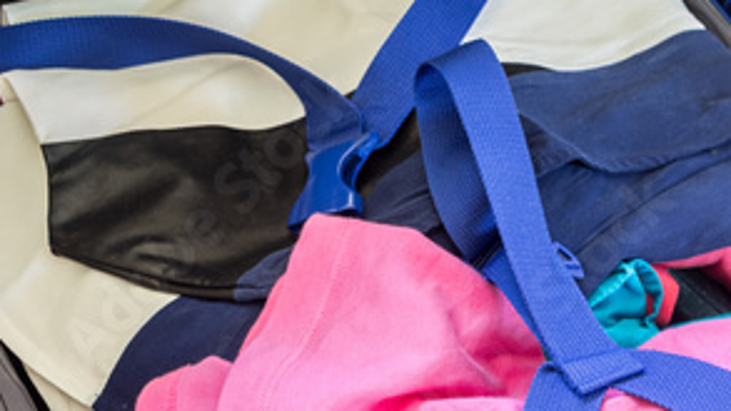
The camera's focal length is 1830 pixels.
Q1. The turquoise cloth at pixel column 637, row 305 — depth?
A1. 28.6 inches.

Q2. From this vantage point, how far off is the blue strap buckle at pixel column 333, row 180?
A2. 29.0 inches.

